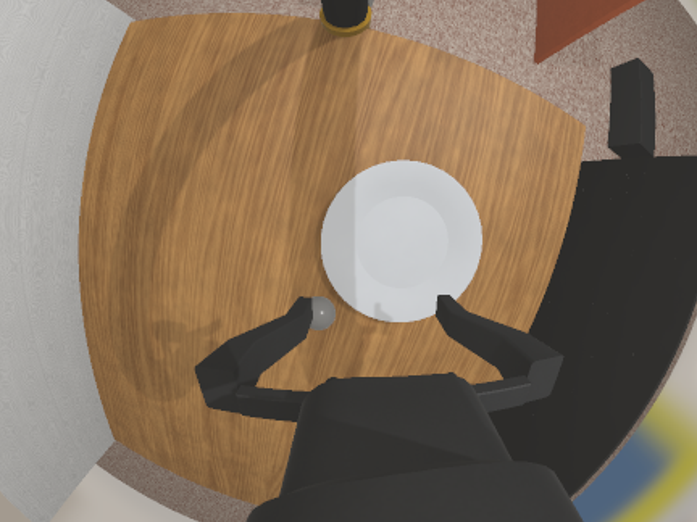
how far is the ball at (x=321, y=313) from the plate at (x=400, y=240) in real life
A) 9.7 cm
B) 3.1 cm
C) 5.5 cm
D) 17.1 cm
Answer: D)
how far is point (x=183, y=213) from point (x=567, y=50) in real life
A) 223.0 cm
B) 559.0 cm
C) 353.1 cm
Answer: A)
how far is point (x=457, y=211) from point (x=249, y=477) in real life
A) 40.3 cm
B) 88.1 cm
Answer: B)
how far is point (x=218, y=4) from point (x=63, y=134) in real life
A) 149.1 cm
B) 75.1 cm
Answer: A)
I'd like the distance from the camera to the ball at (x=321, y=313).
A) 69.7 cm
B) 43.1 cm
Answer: B)
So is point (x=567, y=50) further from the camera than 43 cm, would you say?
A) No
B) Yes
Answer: B)
